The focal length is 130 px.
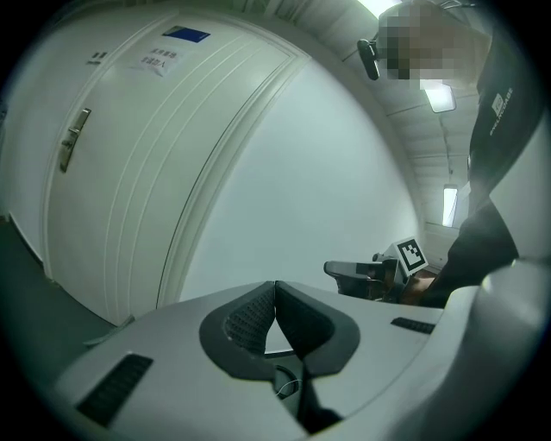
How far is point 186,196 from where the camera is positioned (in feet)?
1.564

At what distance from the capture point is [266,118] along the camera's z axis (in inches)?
21.56

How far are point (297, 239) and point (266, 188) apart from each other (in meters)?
0.317

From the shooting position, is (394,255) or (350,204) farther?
(350,204)

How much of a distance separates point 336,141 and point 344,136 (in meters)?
0.106

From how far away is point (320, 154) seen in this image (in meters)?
0.688

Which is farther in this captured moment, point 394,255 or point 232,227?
point 232,227

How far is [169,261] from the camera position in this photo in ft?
1.577

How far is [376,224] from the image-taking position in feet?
3.228

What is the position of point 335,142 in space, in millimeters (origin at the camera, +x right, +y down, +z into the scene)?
(392, -504, 726)

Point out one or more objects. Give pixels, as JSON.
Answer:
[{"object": "white door", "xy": [128, 173]}]

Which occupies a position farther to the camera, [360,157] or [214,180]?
[360,157]

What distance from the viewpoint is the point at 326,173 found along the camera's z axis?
0.716 m

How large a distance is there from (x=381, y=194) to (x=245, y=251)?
4.027 feet

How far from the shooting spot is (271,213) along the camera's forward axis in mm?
624

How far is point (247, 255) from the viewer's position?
0.611 meters

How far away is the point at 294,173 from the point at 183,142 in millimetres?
537

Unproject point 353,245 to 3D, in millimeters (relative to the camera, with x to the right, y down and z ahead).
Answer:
(586, 189, 881)
